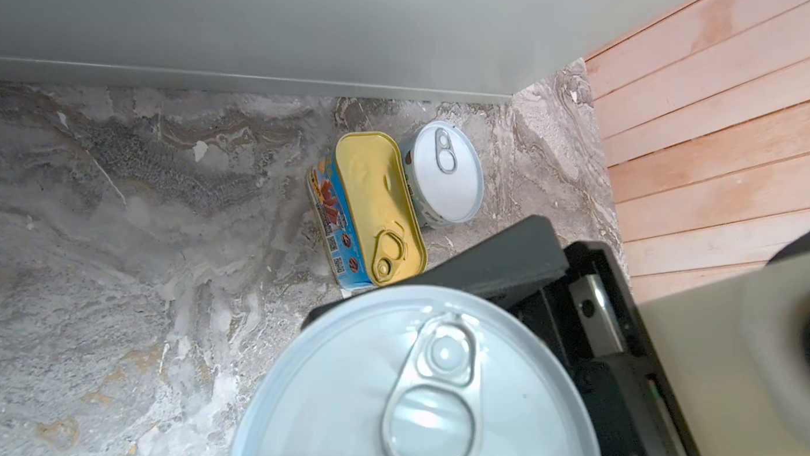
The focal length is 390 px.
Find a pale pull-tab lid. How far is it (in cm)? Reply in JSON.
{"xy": [433, 408], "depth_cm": 8.4}
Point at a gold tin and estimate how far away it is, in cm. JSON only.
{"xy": [367, 153], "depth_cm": 26.8}
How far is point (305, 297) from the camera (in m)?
0.277
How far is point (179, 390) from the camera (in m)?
0.221
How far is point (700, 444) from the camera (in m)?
0.113
